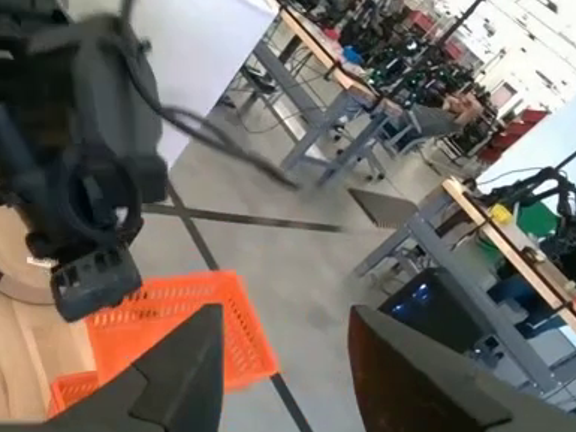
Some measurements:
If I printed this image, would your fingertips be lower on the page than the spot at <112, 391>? No.
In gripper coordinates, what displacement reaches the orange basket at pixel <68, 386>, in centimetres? left 17.5, down 22.5, forward 29.4
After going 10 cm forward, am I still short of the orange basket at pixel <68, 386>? Yes.
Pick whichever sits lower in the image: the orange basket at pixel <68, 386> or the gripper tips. The orange basket at pixel <68, 386>.
